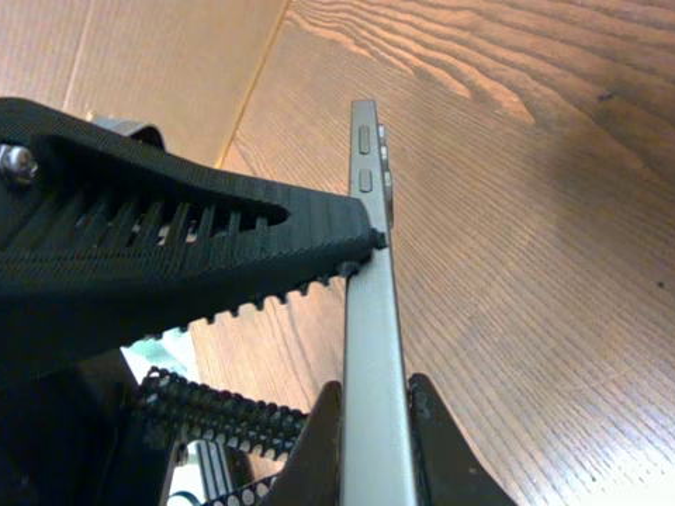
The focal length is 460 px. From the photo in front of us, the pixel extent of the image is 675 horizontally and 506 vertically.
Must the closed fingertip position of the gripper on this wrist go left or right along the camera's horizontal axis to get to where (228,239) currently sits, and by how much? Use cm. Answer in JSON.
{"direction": "left", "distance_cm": 2.2}

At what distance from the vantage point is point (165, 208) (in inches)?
3.49

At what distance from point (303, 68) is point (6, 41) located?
1.165ft

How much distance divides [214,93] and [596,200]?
0.590m

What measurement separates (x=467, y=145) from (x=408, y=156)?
0.192 feet

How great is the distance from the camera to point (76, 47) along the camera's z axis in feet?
1.922

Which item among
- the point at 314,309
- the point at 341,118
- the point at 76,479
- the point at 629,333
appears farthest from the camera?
the point at 341,118

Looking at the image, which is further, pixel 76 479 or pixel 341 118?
pixel 341 118

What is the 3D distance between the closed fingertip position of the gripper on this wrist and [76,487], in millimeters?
86

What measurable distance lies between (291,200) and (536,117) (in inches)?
8.53

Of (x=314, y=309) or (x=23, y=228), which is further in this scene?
(x=314, y=309)

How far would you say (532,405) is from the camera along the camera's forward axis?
21.7cm

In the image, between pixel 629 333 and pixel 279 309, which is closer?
pixel 629 333

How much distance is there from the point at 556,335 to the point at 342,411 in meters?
0.177

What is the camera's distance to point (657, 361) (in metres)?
0.176

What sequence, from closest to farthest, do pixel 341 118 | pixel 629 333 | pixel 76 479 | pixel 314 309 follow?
pixel 76 479 < pixel 629 333 < pixel 314 309 < pixel 341 118

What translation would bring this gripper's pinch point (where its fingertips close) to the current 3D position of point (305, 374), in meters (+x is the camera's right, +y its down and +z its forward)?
(-0.032, 0.069, 0.298)

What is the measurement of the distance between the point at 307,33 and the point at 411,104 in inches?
10.94

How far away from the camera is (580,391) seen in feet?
0.655

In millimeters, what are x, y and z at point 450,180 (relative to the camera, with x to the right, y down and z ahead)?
(75, -48, 298)

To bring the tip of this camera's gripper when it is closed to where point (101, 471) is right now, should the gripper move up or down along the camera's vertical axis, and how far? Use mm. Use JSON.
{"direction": "down", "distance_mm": 27}

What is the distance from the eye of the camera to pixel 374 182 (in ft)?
0.385

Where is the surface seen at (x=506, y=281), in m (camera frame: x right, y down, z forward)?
(0.093, 0.016, 0.244)

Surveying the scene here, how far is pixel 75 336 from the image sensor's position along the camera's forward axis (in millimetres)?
63

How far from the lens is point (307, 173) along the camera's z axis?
0.475 m

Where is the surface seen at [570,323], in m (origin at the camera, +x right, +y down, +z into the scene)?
(0.110, 0.034, 0.210)

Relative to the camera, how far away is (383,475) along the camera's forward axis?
63 mm
